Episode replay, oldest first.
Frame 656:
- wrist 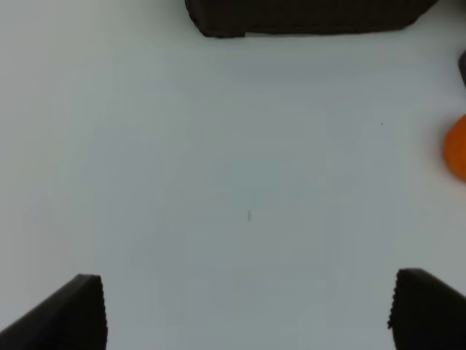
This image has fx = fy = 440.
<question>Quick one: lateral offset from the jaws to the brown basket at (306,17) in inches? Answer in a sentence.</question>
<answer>The left/right displacement of the brown basket at (306,17) relative to the tool tip is 2.7 inches right.</answer>
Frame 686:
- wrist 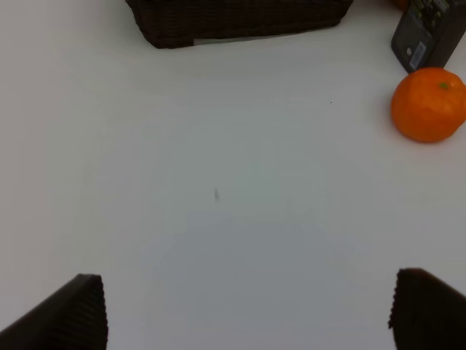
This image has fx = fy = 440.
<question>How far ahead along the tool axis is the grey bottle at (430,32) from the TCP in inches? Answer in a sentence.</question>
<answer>In the gripper's forward direction, the gap from the tips to the grey bottle at (430,32) measures 14.6 inches.</answer>
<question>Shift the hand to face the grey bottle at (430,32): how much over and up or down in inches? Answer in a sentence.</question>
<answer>Aligning the claw with the grey bottle at (430,32) in the gripper's frame takes 7.7 inches right and 1.3 inches up.</answer>
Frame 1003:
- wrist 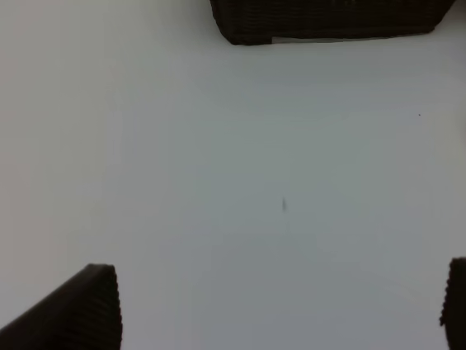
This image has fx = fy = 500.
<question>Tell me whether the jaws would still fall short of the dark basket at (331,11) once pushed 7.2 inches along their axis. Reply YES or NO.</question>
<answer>YES</answer>
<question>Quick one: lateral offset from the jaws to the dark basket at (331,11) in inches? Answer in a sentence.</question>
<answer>Relative to the jaws, the side-to-side position of the dark basket at (331,11) is 2.5 inches right.</answer>
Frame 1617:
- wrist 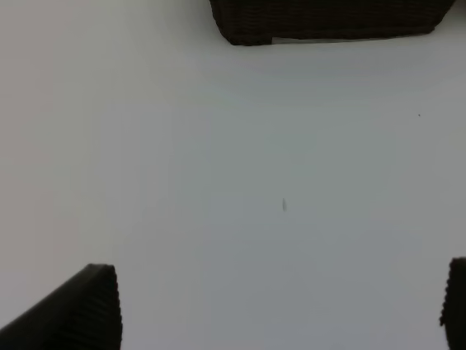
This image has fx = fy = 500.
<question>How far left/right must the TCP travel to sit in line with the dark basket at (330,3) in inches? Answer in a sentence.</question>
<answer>The arm's lateral step to align the jaws with the dark basket at (330,3) is 2.4 inches right.</answer>
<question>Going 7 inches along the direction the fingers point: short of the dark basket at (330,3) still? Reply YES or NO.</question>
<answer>YES</answer>
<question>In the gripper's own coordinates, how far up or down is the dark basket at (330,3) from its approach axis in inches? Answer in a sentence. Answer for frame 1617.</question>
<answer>For the arm to point straight at the dark basket at (330,3), its up/down shift in the gripper's own frame is 0.7 inches up.</answer>
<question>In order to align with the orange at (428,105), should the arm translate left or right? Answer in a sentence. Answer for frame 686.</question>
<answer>The lateral correction needed for the orange at (428,105) is to the right.</answer>
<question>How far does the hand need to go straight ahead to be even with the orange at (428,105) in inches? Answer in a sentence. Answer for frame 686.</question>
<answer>The approach depth from the fingertips to the orange at (428,105) is about 12.6 inches.</answer>
